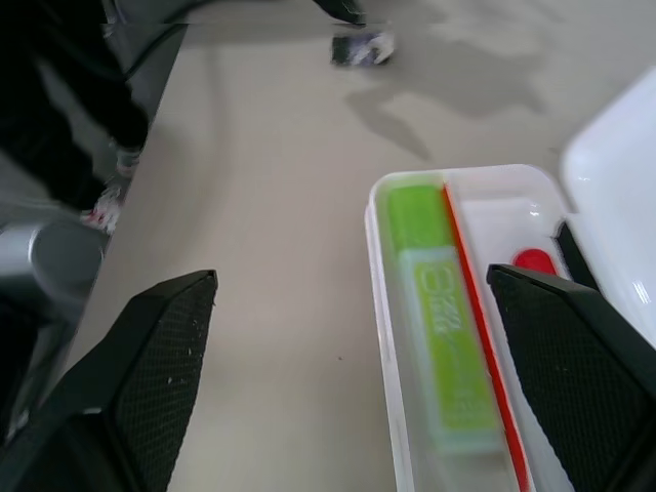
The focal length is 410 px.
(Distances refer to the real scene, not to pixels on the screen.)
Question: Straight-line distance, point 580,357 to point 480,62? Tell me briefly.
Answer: Around 223 mm, point to point.

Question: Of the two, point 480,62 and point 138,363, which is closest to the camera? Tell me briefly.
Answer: Point 138,363, by the look of it.

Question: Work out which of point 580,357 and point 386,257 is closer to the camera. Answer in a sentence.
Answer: Point 580,357 is closest.

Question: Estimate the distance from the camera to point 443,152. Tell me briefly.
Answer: About 211 mm from the camera.

